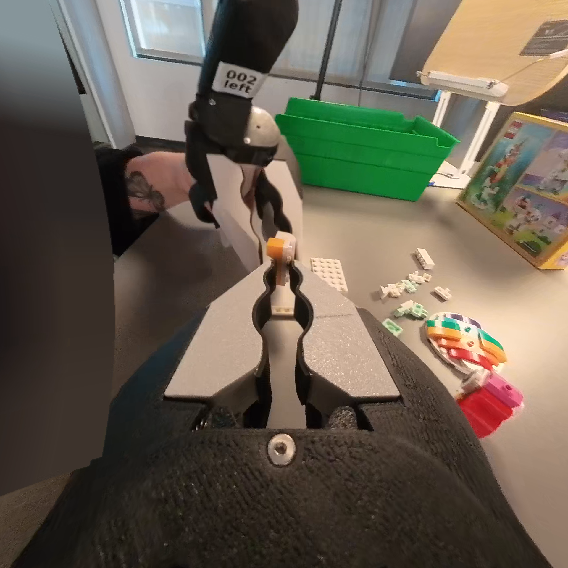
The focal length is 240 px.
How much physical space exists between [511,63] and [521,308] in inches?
16.97

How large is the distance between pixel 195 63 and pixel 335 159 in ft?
9.389

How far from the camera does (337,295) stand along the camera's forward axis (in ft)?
0.341

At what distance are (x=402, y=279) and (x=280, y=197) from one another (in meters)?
0.172

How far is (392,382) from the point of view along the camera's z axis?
0.222 ft

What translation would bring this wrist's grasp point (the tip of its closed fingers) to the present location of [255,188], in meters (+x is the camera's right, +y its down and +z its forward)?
(-0.026, -0.075, 0.068)

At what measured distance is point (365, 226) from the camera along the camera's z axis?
0.352 meters

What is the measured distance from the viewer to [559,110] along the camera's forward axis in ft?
3.834

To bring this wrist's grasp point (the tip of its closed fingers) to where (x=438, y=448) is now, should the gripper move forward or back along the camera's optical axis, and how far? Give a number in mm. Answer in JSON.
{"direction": "back", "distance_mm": 100}

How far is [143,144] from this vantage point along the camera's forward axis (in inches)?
110.81

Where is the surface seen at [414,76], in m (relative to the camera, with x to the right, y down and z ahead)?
(0.636, -1.009, 1.160)

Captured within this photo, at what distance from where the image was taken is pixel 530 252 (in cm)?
32.5

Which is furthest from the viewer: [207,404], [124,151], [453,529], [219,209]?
[124,151]

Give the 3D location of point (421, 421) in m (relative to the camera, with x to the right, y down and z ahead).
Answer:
(0.034, 0.034, 0.058)

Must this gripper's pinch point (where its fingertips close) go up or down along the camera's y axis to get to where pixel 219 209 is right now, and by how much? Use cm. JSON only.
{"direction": "up", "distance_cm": 4.0}

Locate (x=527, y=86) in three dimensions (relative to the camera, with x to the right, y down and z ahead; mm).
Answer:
(375, -304, 367)

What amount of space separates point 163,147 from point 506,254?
3.367m

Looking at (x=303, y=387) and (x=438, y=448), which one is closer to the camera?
(x=438, y=448)

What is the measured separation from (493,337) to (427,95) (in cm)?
305.5

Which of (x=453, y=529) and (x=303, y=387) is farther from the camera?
(x=303, y=387)

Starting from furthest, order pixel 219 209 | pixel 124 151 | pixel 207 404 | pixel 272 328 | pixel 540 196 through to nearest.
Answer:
1. pixel 540 196
2. pixel 124 151
3. pixel 272 328
4. pixel 219 209
5. pixel 207 404

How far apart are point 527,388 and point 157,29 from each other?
3.479 meters

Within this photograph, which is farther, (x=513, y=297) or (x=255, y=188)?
(x=513, y=297)

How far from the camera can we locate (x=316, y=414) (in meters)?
0.160

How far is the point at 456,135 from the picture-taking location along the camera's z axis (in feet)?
7.165

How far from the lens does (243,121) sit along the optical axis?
0.202m

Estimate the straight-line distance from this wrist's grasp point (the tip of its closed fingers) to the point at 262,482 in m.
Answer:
0.119
